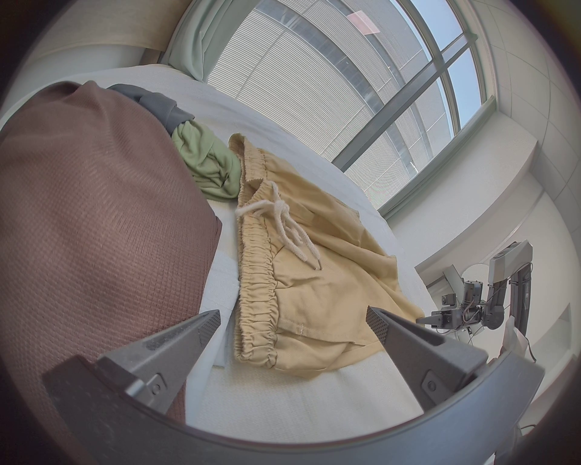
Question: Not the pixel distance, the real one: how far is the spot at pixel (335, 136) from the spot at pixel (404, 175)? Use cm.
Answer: 108.8cm

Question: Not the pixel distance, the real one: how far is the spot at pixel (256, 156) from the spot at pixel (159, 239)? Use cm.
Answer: 17.2cm

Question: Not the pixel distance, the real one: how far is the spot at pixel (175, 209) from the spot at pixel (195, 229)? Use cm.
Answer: 2.3cm

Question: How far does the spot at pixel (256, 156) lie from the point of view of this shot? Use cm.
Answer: 20.5cm

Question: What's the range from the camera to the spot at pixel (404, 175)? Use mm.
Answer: 1600mm

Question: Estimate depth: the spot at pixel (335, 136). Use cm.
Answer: 122.9cm

